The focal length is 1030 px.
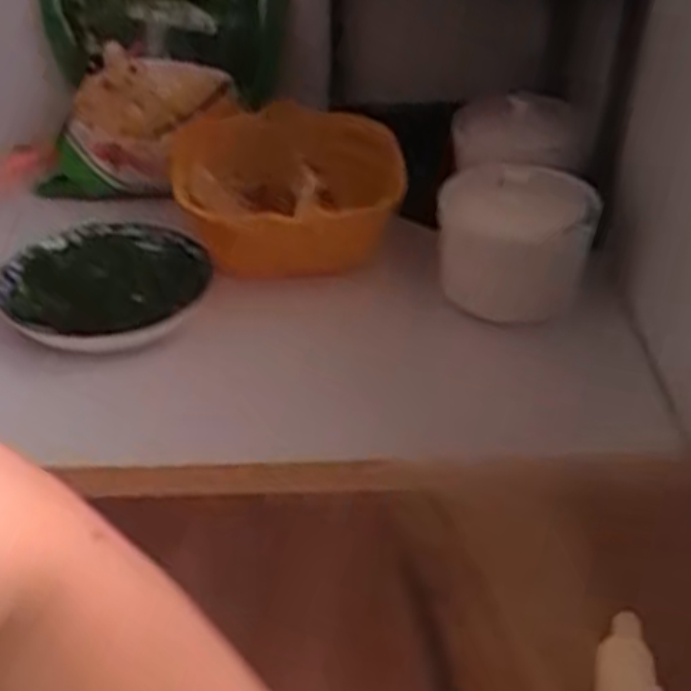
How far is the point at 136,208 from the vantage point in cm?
98.1

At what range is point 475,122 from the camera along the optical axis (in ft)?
3.433

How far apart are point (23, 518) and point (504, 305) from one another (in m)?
0.597

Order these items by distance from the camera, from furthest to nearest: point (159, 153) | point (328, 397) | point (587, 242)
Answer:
point (328, 397) → point (159, 153) → point (587, 242)

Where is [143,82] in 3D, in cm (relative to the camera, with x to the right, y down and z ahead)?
(-19.5, -25.3, 100.4)

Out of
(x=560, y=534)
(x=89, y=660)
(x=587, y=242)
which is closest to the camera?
(x=89, y=660)

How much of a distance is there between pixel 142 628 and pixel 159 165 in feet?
2.372

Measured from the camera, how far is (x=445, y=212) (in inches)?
35.58

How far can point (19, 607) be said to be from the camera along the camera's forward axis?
0.302 m

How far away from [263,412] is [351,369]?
15.4 cm

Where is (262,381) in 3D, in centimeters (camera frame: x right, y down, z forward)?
(-9.3, 4.0, 115.5)

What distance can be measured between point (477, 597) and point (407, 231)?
490 mm

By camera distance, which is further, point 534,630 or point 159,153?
point 159,153

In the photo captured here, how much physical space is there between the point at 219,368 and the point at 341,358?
0.569 feet

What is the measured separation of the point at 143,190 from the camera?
0.995 meters

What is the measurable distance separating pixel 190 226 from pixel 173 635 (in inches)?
24.37

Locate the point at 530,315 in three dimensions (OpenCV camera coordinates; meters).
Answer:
(0.147, -0.023, 0.839)

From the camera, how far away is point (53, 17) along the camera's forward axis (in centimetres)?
105.9

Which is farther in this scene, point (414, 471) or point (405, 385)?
point (405, 385)

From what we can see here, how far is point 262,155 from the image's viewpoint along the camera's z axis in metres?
0.993

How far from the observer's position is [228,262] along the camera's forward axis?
0.944 metres

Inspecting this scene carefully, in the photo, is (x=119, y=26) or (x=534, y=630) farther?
(x=119, y=26)

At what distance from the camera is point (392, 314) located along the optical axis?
0.974 meters
